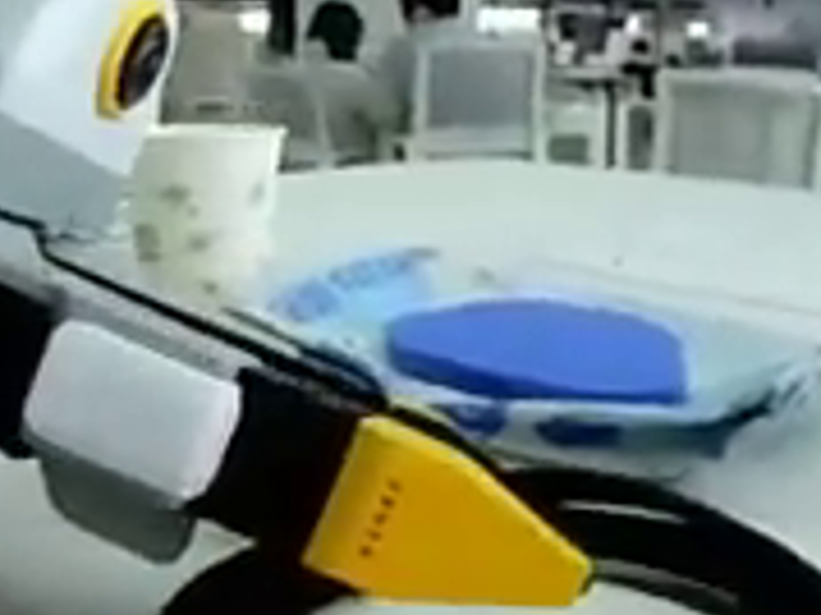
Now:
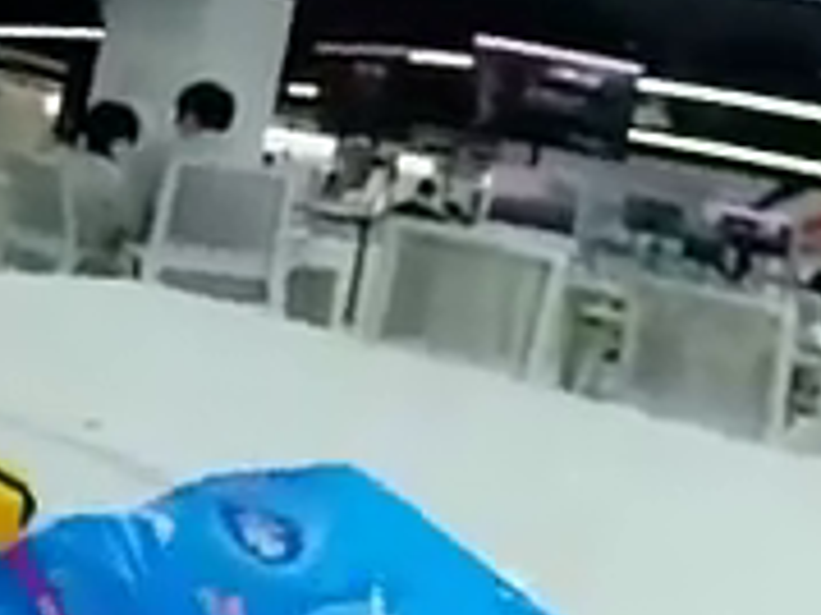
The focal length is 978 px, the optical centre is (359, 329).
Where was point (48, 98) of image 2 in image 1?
[248, 17]
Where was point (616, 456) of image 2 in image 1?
out of view
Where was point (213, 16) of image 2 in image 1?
out of view
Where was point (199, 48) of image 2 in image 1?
out of view
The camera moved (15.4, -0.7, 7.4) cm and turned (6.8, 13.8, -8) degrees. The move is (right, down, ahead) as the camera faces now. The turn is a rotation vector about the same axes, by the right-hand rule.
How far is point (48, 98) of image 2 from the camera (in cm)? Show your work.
Match in image 1: (248, 17)
Lens distortion: too large to triangulate
Estimated depth ~ 535.6 cm
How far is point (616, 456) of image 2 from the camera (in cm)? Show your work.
Match in image 1: out of view, so can't triangulate
Estimated depth ~ 68.6 cm
